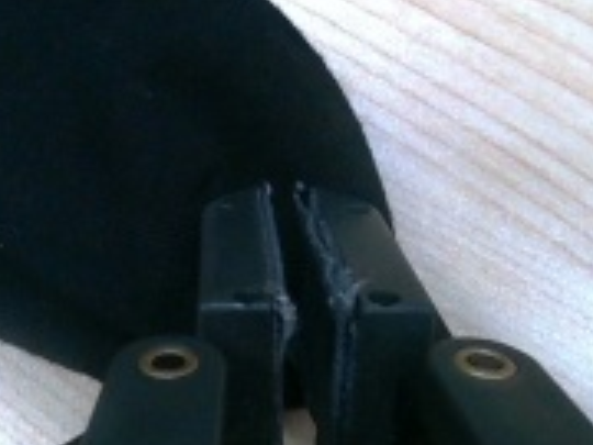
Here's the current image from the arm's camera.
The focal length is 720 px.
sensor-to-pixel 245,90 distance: 10.6 cm.
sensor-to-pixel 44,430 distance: 10.5 cm.
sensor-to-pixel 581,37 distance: 13.4 cm.
